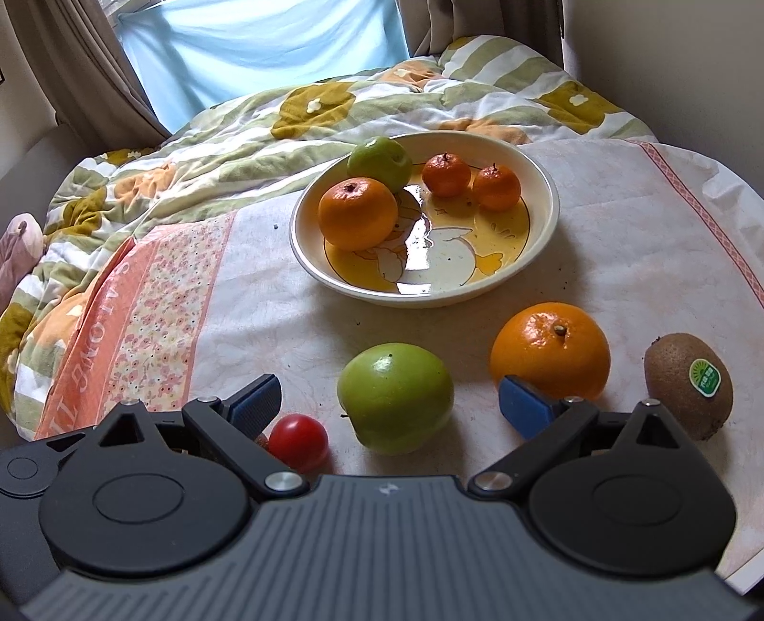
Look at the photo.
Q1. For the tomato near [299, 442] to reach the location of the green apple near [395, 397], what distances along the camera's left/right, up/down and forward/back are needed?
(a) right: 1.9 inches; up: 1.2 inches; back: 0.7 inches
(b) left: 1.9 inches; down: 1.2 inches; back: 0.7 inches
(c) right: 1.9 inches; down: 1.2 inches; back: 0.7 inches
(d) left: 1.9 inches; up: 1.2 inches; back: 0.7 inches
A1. (a) right: 1.9 inches; up: 1.2 inches; back: 0.7 inches

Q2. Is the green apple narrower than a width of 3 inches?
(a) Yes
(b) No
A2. (a) Yes

